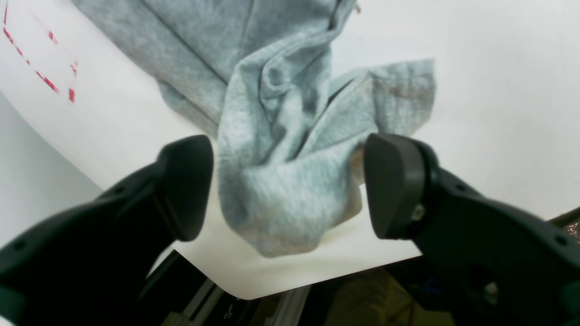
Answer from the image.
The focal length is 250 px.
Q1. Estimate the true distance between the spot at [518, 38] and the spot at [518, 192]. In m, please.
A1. 0.090 m

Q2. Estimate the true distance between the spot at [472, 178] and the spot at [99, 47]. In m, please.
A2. 0.335 m

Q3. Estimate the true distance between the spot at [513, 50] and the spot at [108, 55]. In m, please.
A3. 0.314 m

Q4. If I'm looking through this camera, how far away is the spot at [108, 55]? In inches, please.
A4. 9.3 in

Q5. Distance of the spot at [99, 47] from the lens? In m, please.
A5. 0.234 m

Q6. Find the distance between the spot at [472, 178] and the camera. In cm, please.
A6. 15.6 cm

